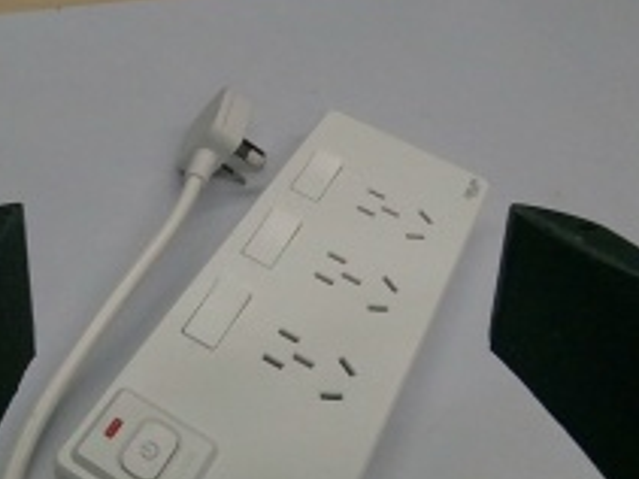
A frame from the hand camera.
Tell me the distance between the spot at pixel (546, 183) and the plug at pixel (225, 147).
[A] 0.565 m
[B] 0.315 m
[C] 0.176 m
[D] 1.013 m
C
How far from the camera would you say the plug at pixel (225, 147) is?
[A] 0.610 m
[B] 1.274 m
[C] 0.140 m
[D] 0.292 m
D
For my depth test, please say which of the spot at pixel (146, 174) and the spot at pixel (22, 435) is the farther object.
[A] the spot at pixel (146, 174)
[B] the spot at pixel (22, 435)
A
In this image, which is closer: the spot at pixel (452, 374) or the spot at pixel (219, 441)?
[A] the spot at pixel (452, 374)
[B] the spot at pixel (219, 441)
B
